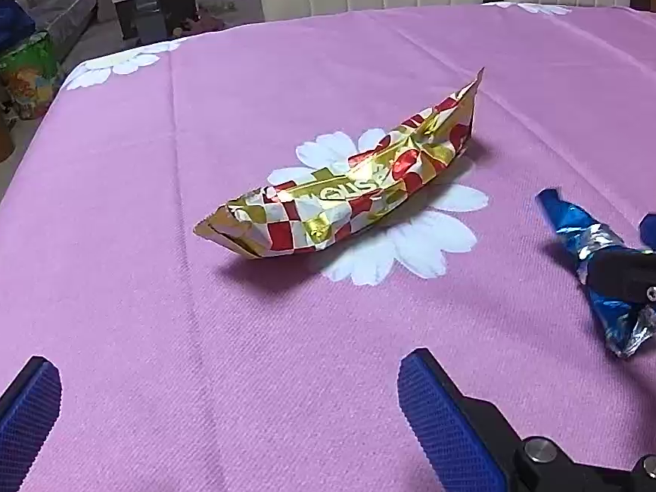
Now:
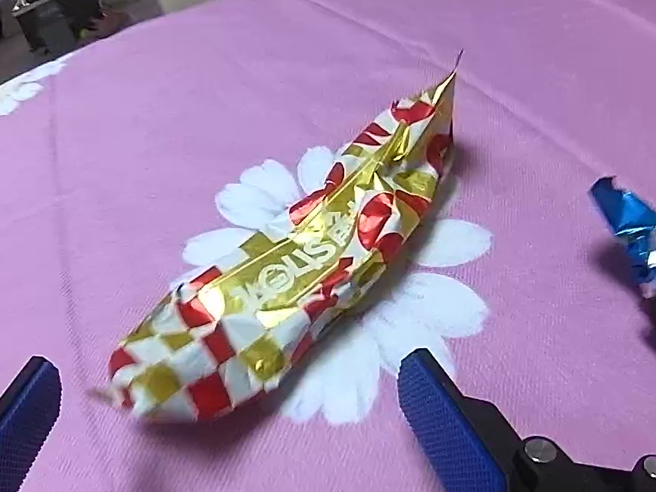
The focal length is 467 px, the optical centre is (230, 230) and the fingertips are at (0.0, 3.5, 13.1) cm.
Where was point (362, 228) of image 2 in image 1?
[395, 170]
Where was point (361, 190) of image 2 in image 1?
[399, 147]
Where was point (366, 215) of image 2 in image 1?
[399, 162]
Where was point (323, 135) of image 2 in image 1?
[381, 121]
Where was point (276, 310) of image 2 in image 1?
[331, 201]
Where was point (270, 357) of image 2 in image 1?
[322, 229]
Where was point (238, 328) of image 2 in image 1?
[304, 206]
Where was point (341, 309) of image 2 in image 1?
[374, 218]
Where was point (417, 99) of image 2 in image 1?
[447, 96]
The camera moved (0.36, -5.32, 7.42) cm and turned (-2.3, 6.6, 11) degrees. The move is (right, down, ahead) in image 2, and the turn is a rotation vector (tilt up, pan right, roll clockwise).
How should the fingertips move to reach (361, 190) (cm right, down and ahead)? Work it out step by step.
Same point in image 1: (399, 147)
Lens distortion: too large to triangulate
Depth ≈ 16.8 cm
Right of the camera ≈ 4.9 cm
Down from the camera ≈ -1.5 cm
Offset = (right, down, depth) − fingertips = (4.9, -1.5, 16.8) − (0.0, 3.5, 13.1) = (4.9, -5.0, 3.7) cm
Between the fingers? no
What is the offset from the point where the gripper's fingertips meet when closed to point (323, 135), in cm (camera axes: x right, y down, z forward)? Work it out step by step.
Same point in image 1: (381, 121)
Lens distortion: too large to triangulate
Depth ≈ 24.0 cm
Right of the camera ≈ 4.9 cm
Down from the camera ≈ -5.1 cm
Offset = (right, down, depth) − fingertips = (4.9, -5.1, 24.0) − (0.0, 3.5, 13.1) = (4.9, -8.6, 10.9) cm
Between the fingers? no
